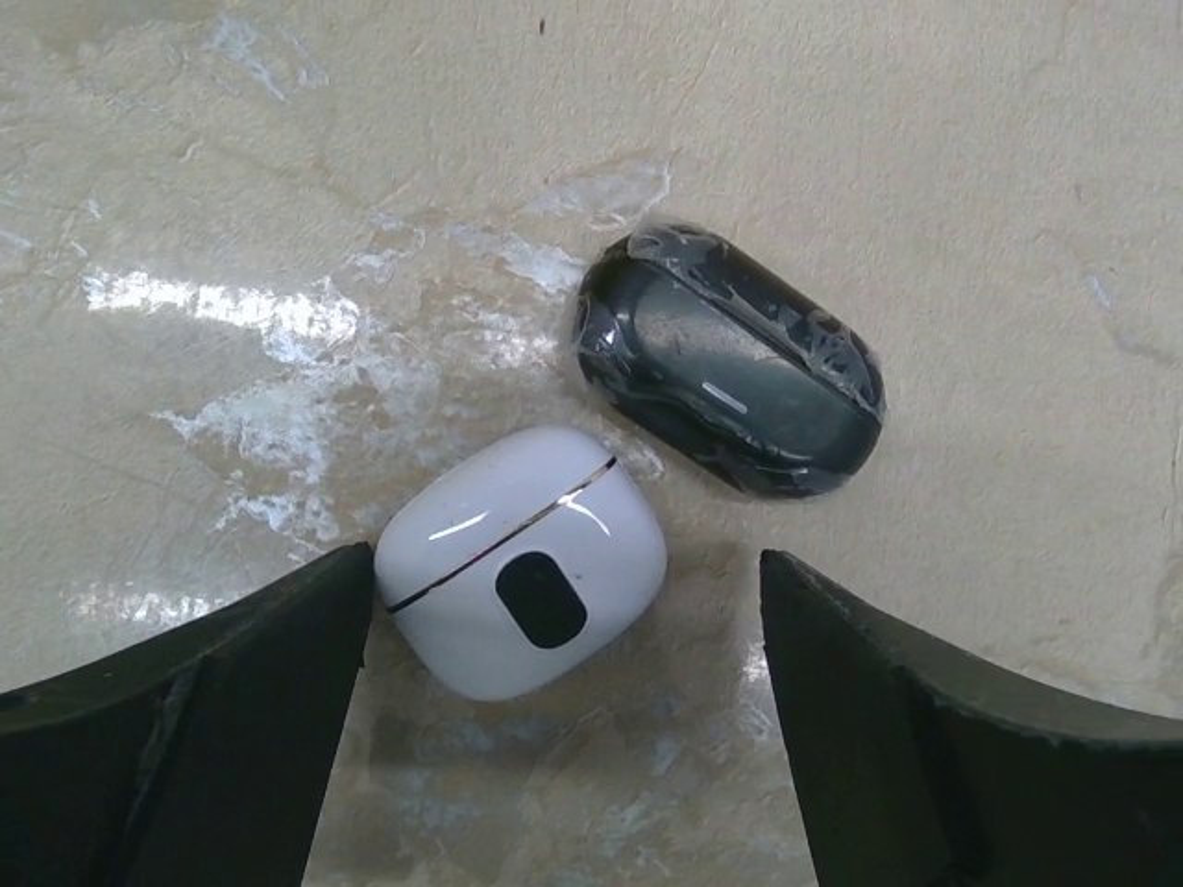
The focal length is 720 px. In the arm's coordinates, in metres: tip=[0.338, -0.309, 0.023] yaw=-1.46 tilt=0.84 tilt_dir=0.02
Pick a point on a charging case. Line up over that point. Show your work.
Charging case: at (527, 555)
Going straight down, the gripper lands at: (563, 568)
Error right in the image ~ -0.007 m
Error up in the image ~ 0.006 m
Image right, in the arm's axes = (cos(yaw), sin(yaw)) = (cos(-1.46), sin(-1.46)) = (0.111, -0.994)
Image up, in the arm's axes = (-sin(yaw), cos(yaw)) = (0.994, 0.111)
Move = error right * image right + error up * image up = -0.007 * (0.111, -0.994) + 0.006 * (0.994, 0.111) = (0.005, 0.008) m
Goal = tip + move = (0.338, -0.309) + (0.005, 0.008) = (0.343, -0.301) m
Length of the move = sqrt(0.005**2 + 0.008**2) = 0.009 m
Lined up to begin with (within 0.02 m)? 0.009 < 0.02, so yes
